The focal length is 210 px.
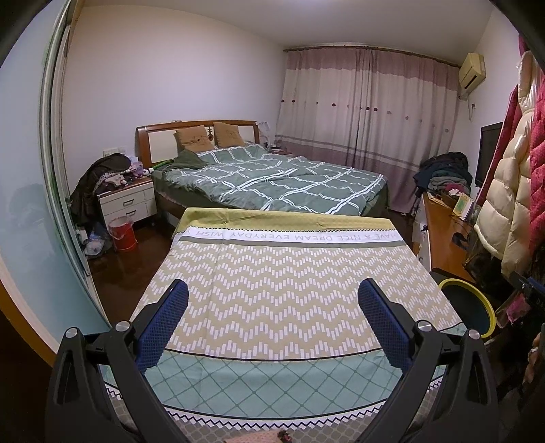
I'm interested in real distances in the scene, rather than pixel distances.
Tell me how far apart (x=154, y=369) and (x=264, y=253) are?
1.075 ft

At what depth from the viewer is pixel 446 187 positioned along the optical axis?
168.6cm

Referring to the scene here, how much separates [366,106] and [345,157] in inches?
36.99

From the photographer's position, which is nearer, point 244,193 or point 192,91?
point 244,193

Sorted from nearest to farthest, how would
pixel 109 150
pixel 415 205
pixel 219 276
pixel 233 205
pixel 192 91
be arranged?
pixel 219 276, pixel 233 205, pixel 109 150, pixel 192 91, pixel 415 205

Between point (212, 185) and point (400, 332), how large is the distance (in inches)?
57.52

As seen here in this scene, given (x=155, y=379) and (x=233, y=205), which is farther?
(x=233, y=205)

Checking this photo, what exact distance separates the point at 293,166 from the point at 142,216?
5.400 feet

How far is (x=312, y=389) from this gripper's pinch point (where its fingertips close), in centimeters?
19.1

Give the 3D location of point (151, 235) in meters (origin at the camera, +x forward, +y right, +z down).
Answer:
(1.842, -1.178, 0.110)

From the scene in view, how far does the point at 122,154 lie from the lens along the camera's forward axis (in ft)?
5.393

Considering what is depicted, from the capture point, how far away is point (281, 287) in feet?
1.215

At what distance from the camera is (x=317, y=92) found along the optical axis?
3006 mm

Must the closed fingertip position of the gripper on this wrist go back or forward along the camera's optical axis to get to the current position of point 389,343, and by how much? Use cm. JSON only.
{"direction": "back", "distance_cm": 6.2}

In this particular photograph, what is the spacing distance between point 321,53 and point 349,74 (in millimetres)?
685

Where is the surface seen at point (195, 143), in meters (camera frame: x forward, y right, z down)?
(2.243, -0.891, -0.962)

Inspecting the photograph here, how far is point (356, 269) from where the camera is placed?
42.3cm

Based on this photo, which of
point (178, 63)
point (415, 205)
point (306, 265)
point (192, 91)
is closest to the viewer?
point (306, 265)

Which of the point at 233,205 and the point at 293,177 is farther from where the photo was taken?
the point at 293,177

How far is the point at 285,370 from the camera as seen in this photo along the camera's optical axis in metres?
0.223

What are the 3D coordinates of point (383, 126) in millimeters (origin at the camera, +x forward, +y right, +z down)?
(2588, 1713, -1487)

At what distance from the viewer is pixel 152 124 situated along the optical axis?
1948 millimetres

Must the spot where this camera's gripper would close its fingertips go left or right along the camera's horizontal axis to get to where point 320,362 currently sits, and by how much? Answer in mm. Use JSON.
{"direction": "right", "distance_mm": 68}

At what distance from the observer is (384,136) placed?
2.634 meters

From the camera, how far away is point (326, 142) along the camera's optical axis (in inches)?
127.87

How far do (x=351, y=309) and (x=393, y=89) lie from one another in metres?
3.377

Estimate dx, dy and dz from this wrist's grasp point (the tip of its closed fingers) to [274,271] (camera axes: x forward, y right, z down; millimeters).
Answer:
(279, 8, 59)
